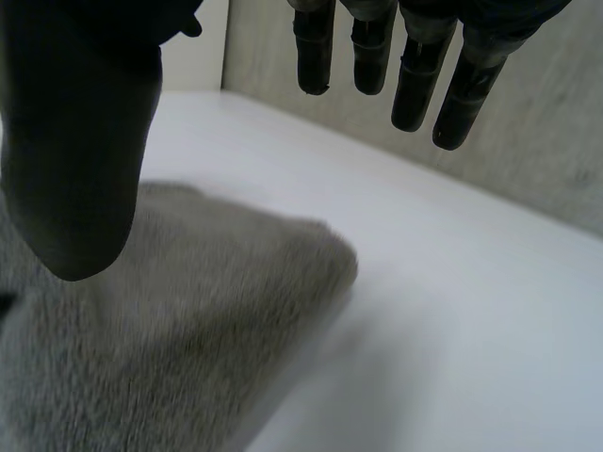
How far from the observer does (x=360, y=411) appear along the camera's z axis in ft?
0.702

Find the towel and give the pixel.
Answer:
(171, 330)

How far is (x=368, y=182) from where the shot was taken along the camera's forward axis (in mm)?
558

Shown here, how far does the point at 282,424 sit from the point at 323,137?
59.2 centimetres

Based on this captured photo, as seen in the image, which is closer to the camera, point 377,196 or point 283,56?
point 377,196

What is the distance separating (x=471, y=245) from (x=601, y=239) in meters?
0.259

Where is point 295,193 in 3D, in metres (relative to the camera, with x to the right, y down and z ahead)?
(-0.004, -0.038, 0.478)

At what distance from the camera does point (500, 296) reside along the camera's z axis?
0.351 m

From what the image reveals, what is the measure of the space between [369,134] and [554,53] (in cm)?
31.4

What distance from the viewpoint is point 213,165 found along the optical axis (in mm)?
513

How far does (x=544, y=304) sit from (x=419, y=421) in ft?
0.715

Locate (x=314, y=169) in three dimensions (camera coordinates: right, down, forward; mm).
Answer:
(24, -81, 560)

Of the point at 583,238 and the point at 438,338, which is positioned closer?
the point at 438,338

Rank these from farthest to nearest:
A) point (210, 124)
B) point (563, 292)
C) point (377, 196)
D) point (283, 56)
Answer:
1. point (283, 56)
2. point (210, 124)
3. point (377, 196)
4. point (563, 292)

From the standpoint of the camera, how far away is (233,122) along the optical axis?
2.288ft

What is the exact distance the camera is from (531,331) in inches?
12.16

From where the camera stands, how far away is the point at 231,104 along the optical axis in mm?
812

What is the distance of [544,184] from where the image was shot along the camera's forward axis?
1.890 feet
